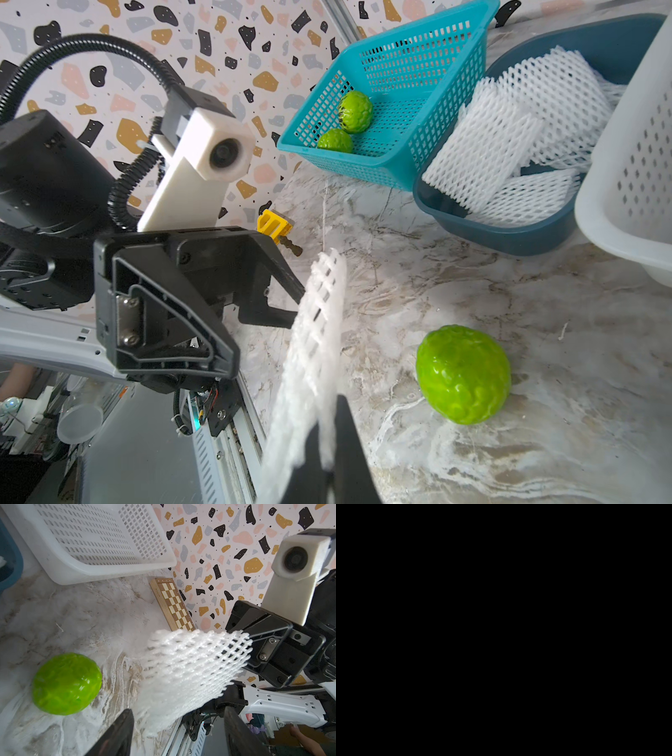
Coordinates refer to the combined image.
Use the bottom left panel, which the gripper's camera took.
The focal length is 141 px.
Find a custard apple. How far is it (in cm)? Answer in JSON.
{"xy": [66, 683], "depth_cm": 16.1}
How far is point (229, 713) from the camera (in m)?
0.09
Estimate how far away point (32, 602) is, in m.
0.21
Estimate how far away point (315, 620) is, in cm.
19.2
